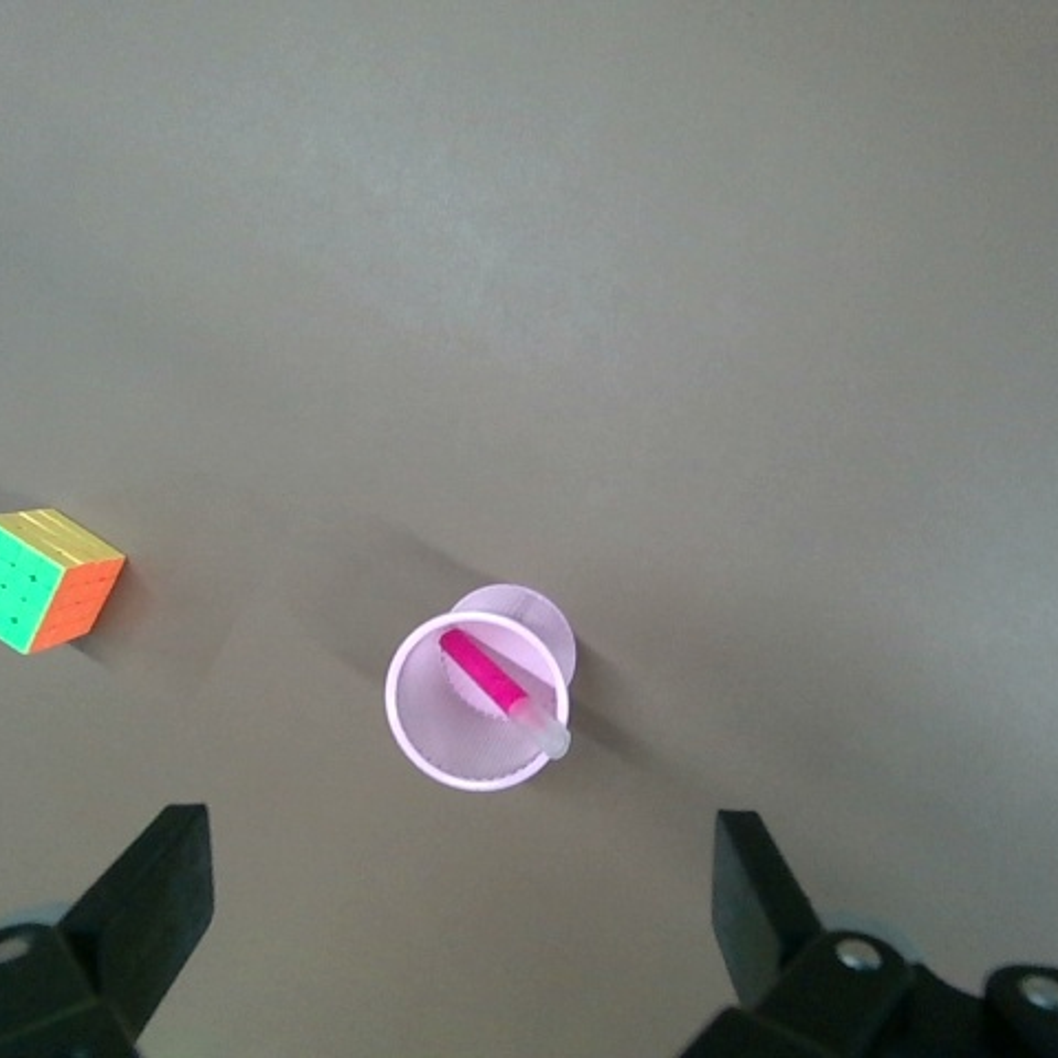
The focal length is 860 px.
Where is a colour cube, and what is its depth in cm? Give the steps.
Pixel: (34, 583)
Opposite edges: (3, 641), (65, 517)
Span in pixels = √((65 - 3)² + (641 - 517)²) = 139 px
Actual span ≈ 8.3 cm
Distance = focal length · actual span / span in pixels = 860 · 8.3 / 139 = 51.4 cm
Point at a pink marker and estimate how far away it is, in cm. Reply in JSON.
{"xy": [523, 710], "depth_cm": 41.4}
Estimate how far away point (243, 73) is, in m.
0.487
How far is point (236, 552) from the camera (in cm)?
52.3
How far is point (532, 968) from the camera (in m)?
0.526
